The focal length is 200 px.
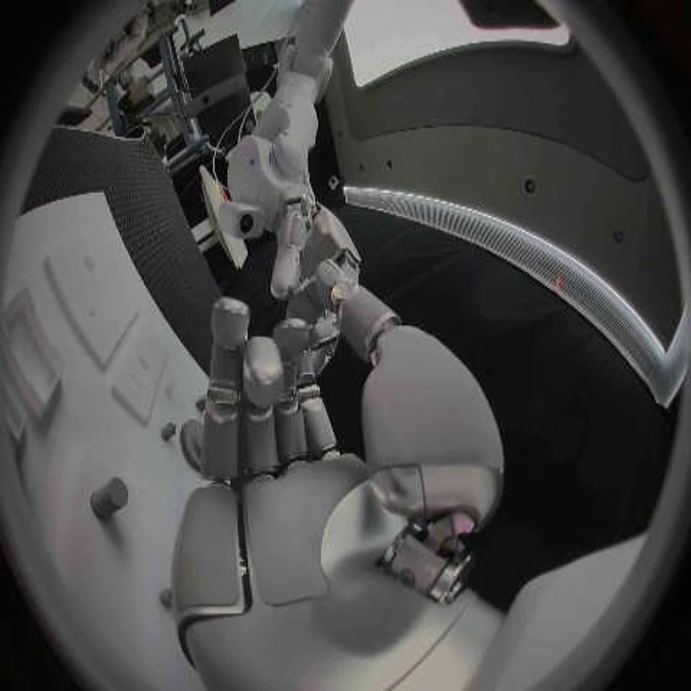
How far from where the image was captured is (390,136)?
1.318 meters

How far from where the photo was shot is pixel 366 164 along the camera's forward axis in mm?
1757

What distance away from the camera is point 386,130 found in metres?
1.314

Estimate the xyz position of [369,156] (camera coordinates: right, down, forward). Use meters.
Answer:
(0.289, -1.582, 1.655)

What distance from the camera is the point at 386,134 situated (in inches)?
52.85

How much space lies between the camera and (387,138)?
53.40 inches

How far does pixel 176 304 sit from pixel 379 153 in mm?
2029

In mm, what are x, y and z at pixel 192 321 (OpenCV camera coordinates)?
(-327, -39, 348)

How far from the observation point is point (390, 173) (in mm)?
1569

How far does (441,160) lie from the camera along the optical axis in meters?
1.093

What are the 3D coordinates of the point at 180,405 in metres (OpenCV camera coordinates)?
(-0.233, 0.071, 0.217)

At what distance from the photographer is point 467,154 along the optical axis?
0.902m

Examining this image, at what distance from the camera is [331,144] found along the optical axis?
1.964 metres

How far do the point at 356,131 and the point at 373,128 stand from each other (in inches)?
11.06
